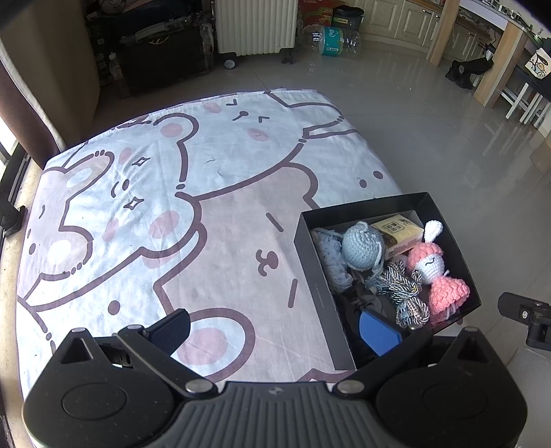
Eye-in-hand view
<question>the pink crochet doll seen at (437, 275) vs the cartoon-print bed sheet seen at (172, 206), which is further away
(1) the pink crochet doll
(2) the cartoon-print bed sheet</question>
<answer>(2)</answer>
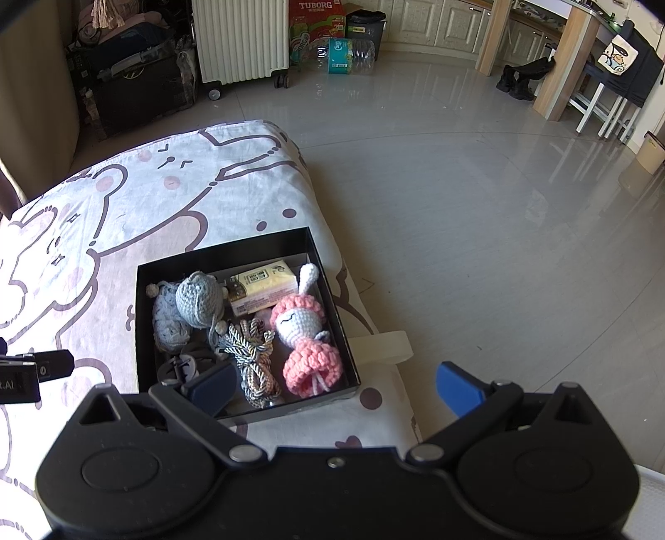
<question>the box seen at (143, 332) vs the spot at pixel (413, 121), which is further away
(1) the box seen at (143, 332)
(2) the spot at pixel (413, 121)</question>
<answer>(2)</answer>
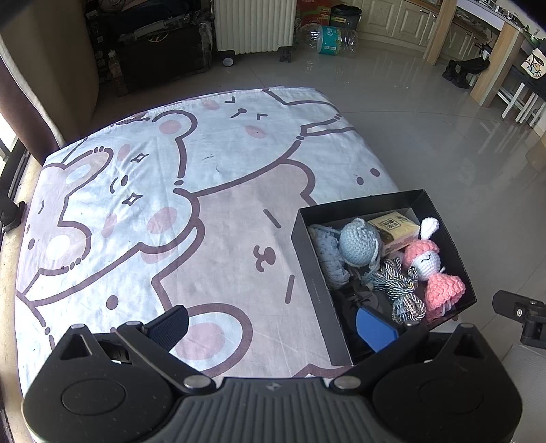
<question>the spot at pixel (420, 310) vs the bed seen at (204, 211), which is further away
(1) the spot at pixel (420, 310)
(2) the bed seen at (204, 211)</question>
<answer>(2)</answer>
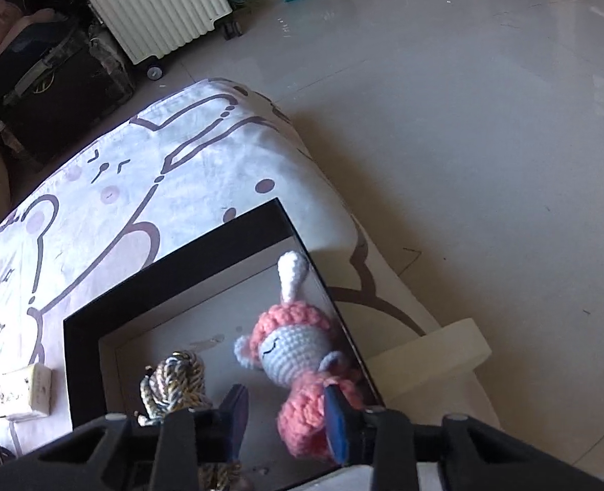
<question>the spot at pixel (136, 209) vs the doll seen at (300, 354), which is further away
(1) the spot at pixel (136, 209)
(2) the doll seen at (300, 354)</question>
<answer>(1)</answer>
